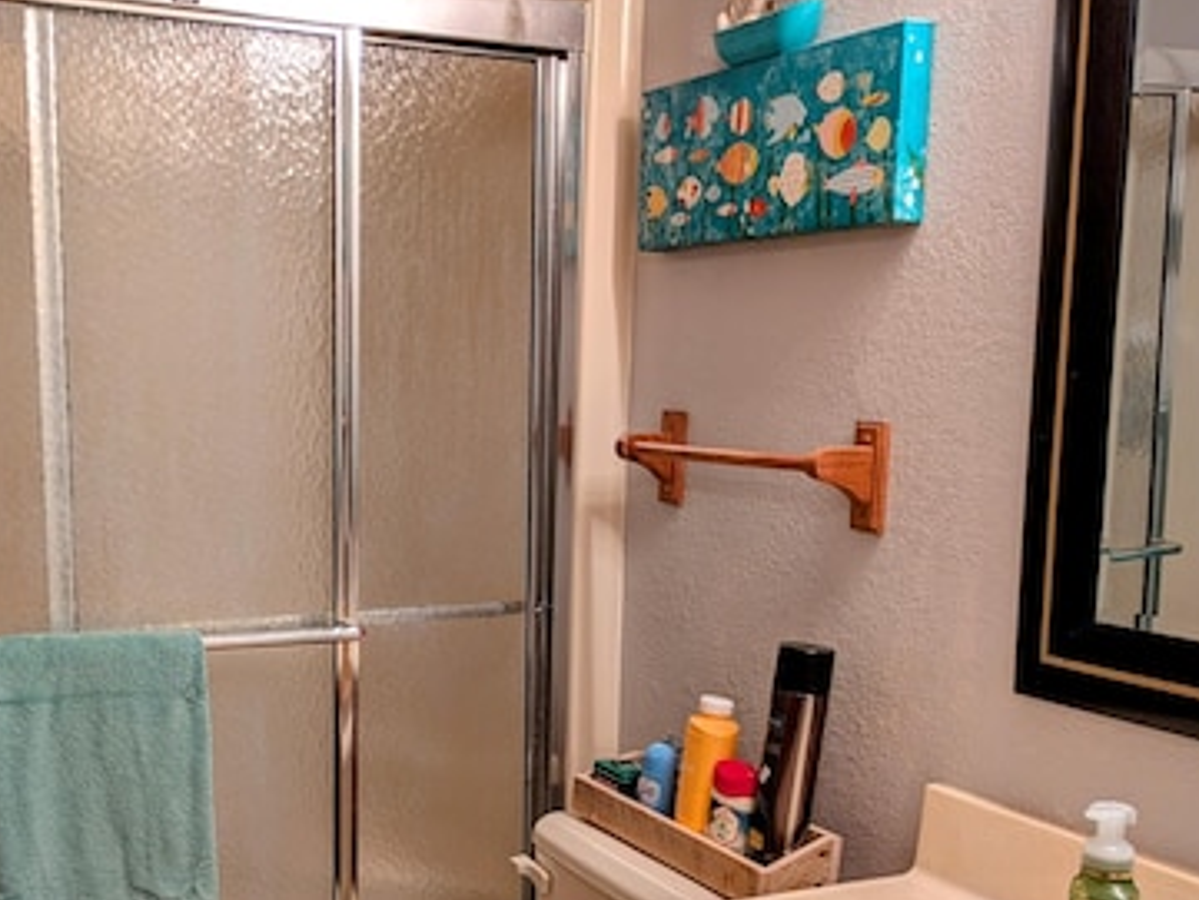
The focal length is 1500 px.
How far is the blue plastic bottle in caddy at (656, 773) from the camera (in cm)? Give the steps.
Edges: (665, 738), (656, 812)
Physical size ≈ 9.2 cm
Size in pixels = √((665 − 656)² + (812 − 738)²) = 75 px
Distance from the camera = focal length × physical size ÷ size in pixels = 1500 × 9.2 ÷ 75 = 184.0 cm
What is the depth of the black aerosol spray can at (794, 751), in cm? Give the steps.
Edges: (807, 642), (776, 861)
Physical size ≈ 24.2 cm
Size in pixels = √((807 − 776)² + (861 − 642)²) = 221 px
Distance from the camera = focal length × physical size ÷ size in pixels = 1500 × 24.2 ÷ 221 = 164.3 cm
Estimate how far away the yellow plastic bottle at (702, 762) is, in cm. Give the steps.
Edges: (718, 694), (696, 835)
Physical size ≈ 16.6 cm
Size in pixels = √((718 − 696)² + (835 − 694)²) = 143 px
Distance from the camera = focal length × physical size ÷ size in pixels = 1500 × 16.6 ÷ 143 = 174.1 cm
